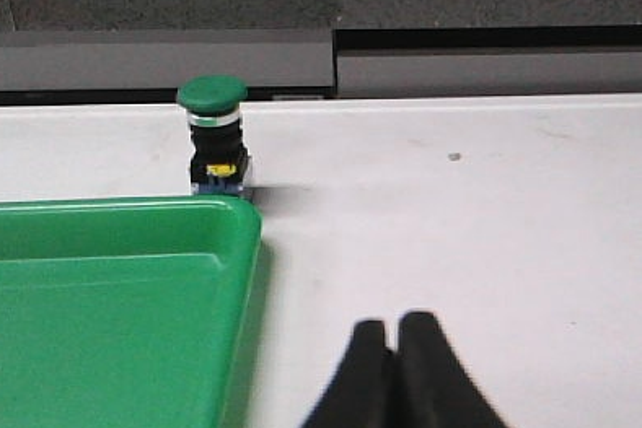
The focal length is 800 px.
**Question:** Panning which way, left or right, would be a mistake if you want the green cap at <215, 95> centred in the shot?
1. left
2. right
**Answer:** 2. right

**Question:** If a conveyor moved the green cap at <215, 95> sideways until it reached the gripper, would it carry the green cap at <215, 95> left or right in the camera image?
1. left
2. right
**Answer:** 2. right

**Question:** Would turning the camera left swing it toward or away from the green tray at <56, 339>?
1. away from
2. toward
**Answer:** 2. toward

